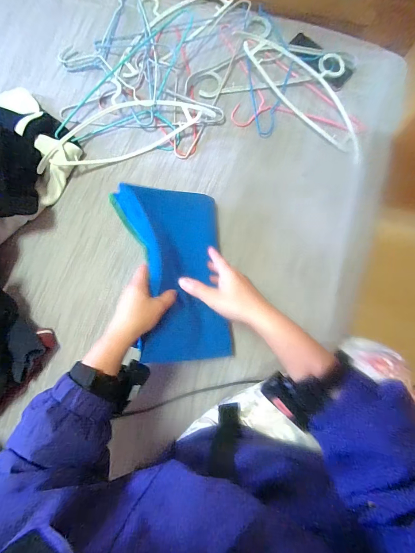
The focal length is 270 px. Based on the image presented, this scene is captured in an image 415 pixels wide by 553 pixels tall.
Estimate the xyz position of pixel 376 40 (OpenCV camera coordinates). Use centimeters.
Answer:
(40.5, -56.5, 65.3)

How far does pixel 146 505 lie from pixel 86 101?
0.747m

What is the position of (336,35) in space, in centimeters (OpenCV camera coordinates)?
(31.7, -59.1, 66.7)

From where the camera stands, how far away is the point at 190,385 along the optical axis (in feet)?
1.732

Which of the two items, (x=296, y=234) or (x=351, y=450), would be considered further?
(x=296, y=234)

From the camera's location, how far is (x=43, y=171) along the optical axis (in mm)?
575

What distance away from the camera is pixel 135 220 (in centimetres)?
43.8

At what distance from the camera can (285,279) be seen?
573 mm

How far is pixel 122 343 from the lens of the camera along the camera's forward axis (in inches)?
13.87

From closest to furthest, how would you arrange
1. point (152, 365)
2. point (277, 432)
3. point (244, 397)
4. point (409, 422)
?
point (409, 422) < point (277, 432) < point (244, 397) < point (152, 365)

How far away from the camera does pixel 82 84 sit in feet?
2.108

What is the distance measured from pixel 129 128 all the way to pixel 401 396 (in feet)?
2.248

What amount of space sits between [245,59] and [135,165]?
358 millimetres

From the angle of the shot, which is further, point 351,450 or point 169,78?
point 169,78

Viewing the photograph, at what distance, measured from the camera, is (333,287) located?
0.580 m

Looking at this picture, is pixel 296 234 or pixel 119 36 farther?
pixel 119 36

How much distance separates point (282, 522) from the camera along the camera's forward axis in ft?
0.822

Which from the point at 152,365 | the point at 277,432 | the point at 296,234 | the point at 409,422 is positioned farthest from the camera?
the point at 296,234

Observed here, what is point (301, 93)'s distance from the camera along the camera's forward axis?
652 millimetres

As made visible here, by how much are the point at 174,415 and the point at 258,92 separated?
0.729 metres

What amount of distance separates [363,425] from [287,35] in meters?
0.840

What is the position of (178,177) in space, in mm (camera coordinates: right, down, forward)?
(-65, -218, 601)

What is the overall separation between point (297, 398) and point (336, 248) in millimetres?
387
